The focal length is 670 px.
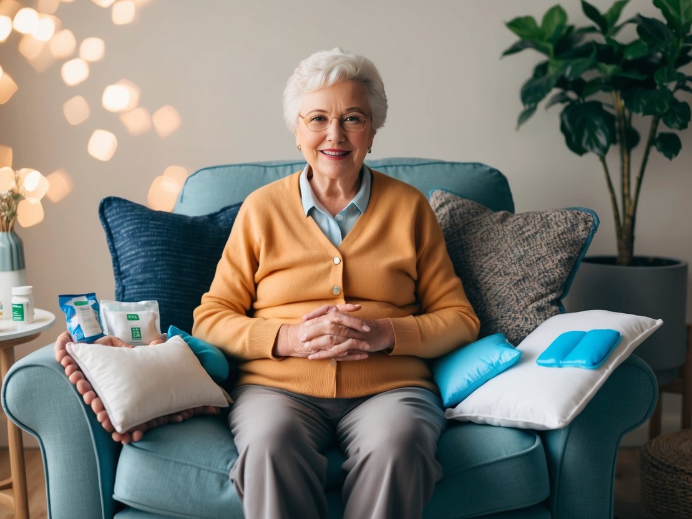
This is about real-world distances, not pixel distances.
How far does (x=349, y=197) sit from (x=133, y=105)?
1.16 metres

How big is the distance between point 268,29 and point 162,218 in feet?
3.26

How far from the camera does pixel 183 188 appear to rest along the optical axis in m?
2.09

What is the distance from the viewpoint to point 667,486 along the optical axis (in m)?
1.80

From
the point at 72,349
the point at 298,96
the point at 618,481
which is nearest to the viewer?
the point at 72,349

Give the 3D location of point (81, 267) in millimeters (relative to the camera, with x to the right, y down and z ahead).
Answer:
(-1005, 32, 2533)

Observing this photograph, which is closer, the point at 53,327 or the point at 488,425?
the point at 488,425

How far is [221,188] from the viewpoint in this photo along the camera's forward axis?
2.02 metres

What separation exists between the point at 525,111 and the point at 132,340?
4.97 ft

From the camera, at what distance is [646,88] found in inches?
85.1

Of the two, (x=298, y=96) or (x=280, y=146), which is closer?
(x=298, y=96)

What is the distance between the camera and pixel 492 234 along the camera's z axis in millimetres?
1807

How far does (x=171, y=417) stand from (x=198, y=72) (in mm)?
1477

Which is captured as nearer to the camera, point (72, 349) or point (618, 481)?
point (72, 349)

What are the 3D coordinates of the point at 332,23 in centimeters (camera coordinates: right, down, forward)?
(-5, -86, 242)

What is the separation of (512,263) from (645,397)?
19.2 inches

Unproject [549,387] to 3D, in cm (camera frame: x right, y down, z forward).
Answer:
(41, 26, 134)

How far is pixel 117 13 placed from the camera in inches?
95.2

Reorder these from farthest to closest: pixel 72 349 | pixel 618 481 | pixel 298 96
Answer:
1. pixel 618 481
2. pixel 298 96
3. pixel 72 349

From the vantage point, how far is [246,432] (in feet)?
4.39

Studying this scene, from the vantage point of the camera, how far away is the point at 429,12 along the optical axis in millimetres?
2416

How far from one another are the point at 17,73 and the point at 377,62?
4.31ft

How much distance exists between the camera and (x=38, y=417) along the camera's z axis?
1316mm
